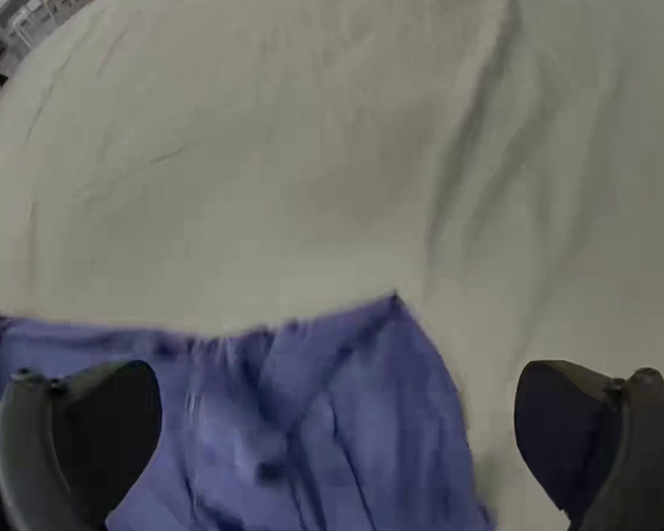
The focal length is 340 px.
From the viewpoint, point (175, 168) is farther than point (370, 176) by approximately 6.1 cm.
The depth of point (241, 391) is 22.5 cm.
Looking through the camera, point (601, 159) is about 19.6 cm away.
